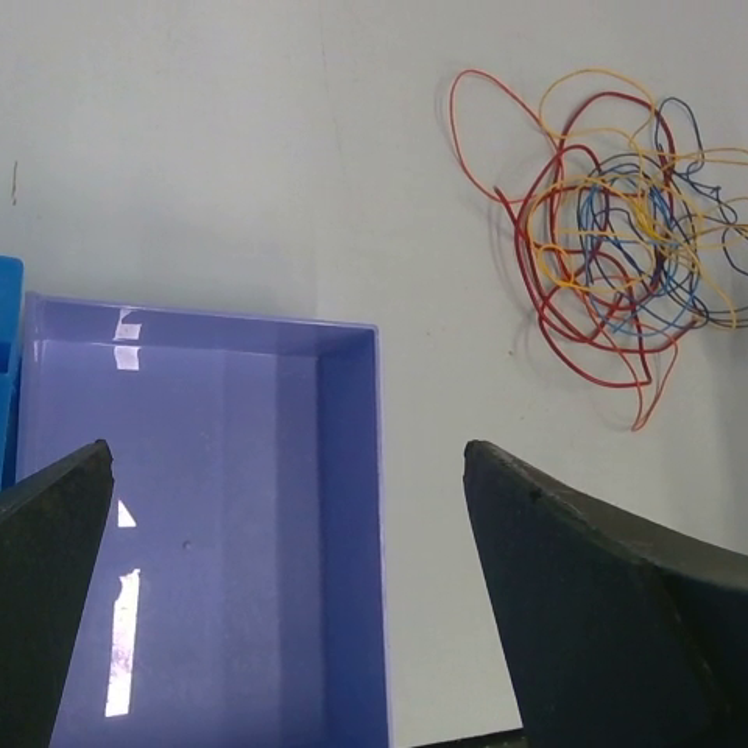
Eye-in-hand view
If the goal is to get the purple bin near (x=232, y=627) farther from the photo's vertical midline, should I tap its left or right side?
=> right
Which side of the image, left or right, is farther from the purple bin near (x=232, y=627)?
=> right
